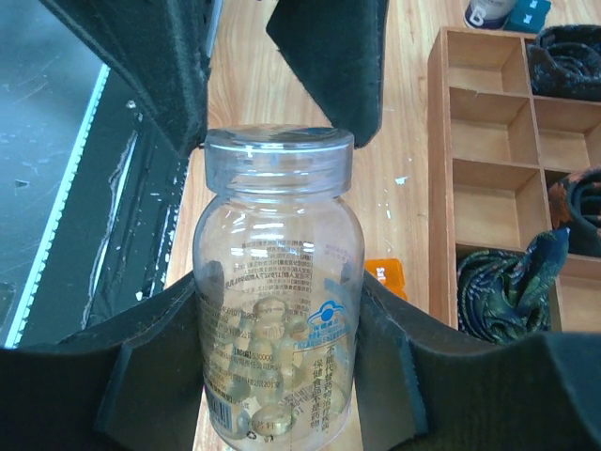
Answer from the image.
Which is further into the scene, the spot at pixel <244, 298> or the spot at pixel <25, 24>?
Of the spot at pixel <244, 298> and the spot at pixel <25, 24>, the one farther from the camera is the spot at pixel <25, 24>.
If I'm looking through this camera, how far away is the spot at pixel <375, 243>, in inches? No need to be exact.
The distance from the camera to the spot at pixel <375, 243> comes out to 14 inches.
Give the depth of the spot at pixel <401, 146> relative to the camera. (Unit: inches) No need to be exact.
The range from the camera to the spot at pixel <401, 146> is 16 inches.
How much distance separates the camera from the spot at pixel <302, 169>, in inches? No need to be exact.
Along the camera's viewing axis, the spot at pixel <302, 169> is 3 inches out.
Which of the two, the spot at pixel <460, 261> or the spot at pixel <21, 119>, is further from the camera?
Of the pair the spot at pixel <460, 261> and the spot at pixel <21, 119>, the one farther out is the spot at pixel <21, 119>.
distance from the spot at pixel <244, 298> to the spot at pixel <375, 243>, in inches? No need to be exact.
The estimated distance from the spot at pixel <375, 243> to the spot at pixel <244, 298> is 11 inches.
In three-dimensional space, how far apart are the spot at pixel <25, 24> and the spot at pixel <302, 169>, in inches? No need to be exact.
The distance of the spot at pixel <25, 24> from the spot at pixel <302, 169> is about 22 inches.
